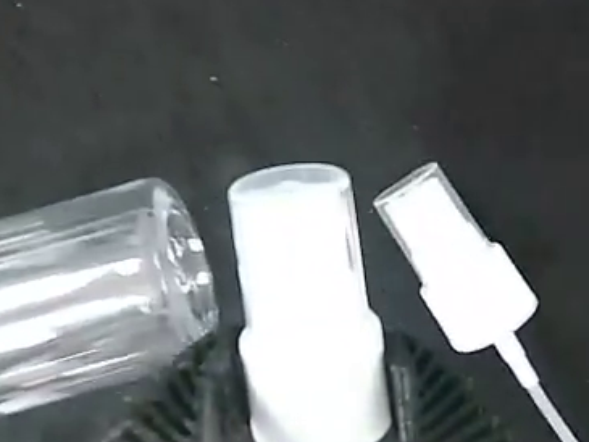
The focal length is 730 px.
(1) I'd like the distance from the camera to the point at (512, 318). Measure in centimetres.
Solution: 17.3 cm
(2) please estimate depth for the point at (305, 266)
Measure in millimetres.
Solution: 119 mm
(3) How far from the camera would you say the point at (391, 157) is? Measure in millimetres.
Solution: 177 mm
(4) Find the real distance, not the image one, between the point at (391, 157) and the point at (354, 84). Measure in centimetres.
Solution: 1.9 cm
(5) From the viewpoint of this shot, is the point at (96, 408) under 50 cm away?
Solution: yes
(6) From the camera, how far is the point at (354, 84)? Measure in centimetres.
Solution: 17.4 cm
